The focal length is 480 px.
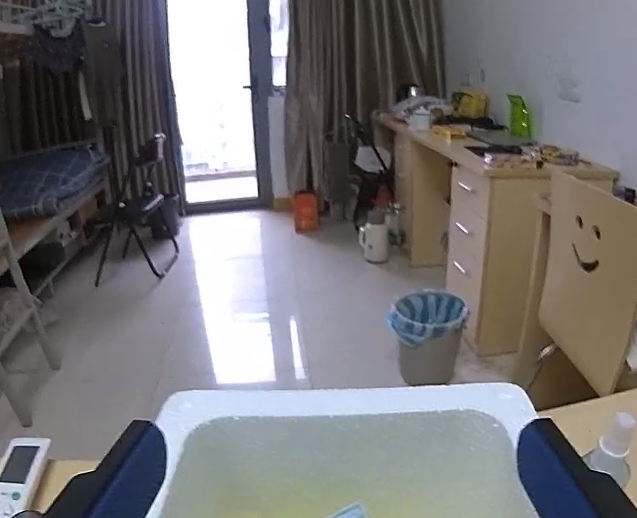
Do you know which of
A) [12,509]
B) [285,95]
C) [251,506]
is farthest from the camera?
[285,95]

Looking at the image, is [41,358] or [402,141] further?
[402,141]

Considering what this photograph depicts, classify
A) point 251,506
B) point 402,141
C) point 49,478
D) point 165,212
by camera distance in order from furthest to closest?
1. point 165,212
2. point 402,141
3. point 49,478
4. point 251,506

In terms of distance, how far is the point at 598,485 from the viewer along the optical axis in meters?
0.07

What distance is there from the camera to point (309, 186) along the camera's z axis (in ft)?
11.53

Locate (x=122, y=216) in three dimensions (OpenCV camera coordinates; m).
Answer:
(-1.122, -0.251, 2.560)

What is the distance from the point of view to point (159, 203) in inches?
104.62

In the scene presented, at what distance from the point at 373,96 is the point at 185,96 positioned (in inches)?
56.41

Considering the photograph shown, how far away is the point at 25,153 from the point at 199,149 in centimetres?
137.7

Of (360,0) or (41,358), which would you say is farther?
(360,0)

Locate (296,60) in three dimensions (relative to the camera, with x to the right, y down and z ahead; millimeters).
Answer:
(-171, -1438, 3230)

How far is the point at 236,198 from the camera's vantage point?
12.152ft

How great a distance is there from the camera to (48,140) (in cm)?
320.1

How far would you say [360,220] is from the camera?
3.06 m

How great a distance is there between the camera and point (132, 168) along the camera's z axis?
2.47 m

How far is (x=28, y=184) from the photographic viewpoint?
102.58 inches

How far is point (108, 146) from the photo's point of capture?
127.56 inches

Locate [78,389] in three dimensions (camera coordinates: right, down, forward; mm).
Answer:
(-946, 495, 1643)

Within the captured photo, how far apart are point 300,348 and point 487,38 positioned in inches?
81.97

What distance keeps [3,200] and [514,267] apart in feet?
9.21

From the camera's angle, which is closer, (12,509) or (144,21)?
(12,509)

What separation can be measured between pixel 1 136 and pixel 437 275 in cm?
338.1

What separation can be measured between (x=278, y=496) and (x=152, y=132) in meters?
3.51
